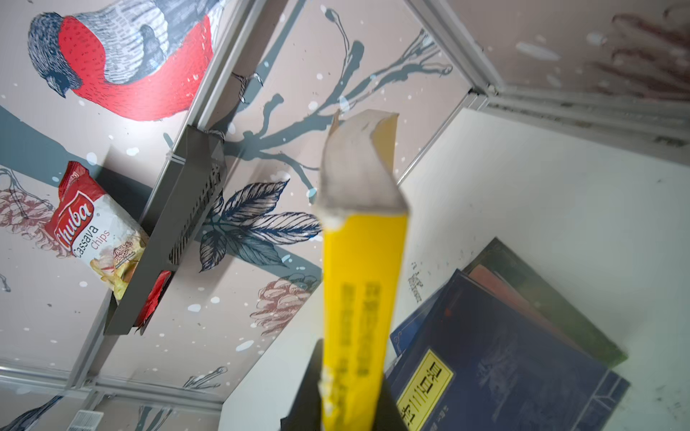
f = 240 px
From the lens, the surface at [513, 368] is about 19.1 centimetres away.
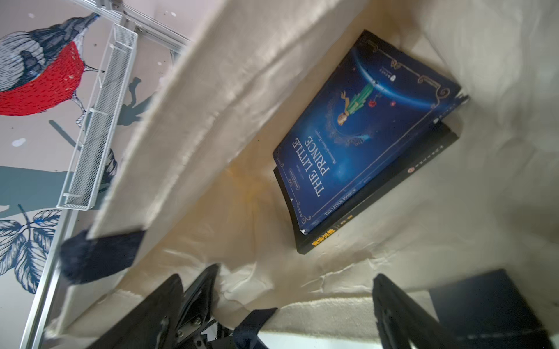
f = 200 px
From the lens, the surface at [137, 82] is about 62.0 centimetres away.
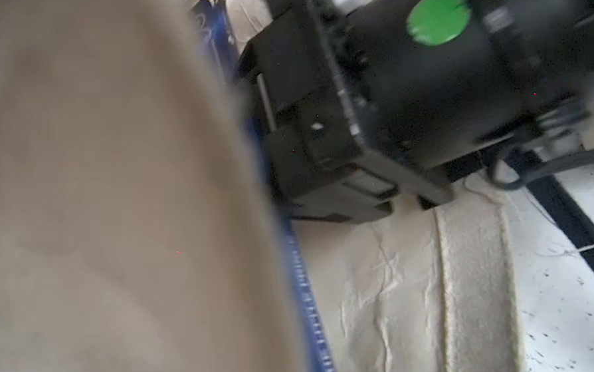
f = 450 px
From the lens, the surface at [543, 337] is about 26.5 centimetres away.
